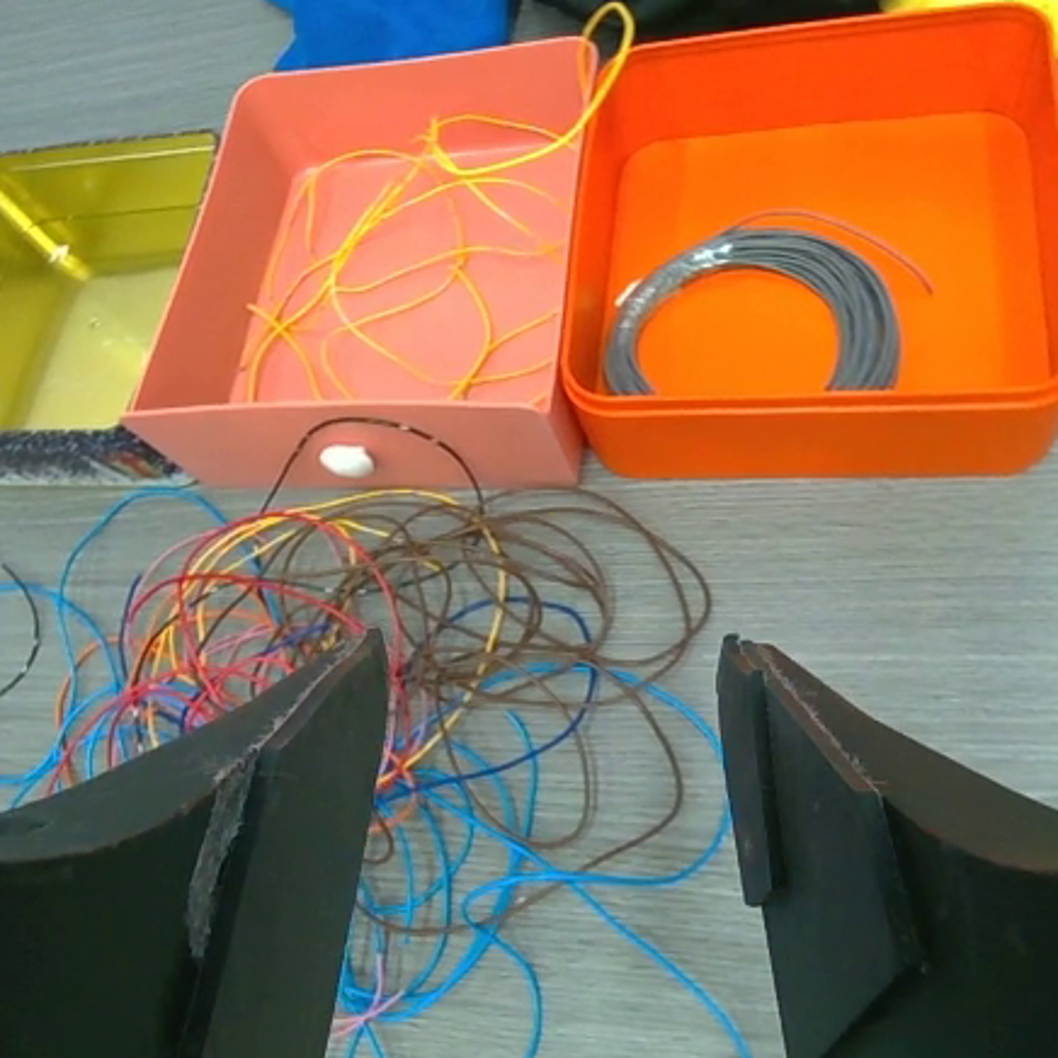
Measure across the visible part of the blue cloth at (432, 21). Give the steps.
Actual size ≈ 11.7 cm
Endpoints: (294, 21), (508, 21)
Size in the image = 508 − 294 = 214 px
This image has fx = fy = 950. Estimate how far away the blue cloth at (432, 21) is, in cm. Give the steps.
Distance = focal length × actual size ÷ size in the image = 950 × 11.7 ÷ 214 = 51.9 cm
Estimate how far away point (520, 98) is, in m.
0.45
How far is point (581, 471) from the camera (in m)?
0.40
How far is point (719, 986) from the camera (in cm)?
31.6
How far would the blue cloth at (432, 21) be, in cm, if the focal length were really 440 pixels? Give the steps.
Distance = focal length × actual size ÷ size in the image = 440 × 11.7 ÷ 214 = 24.1 cm
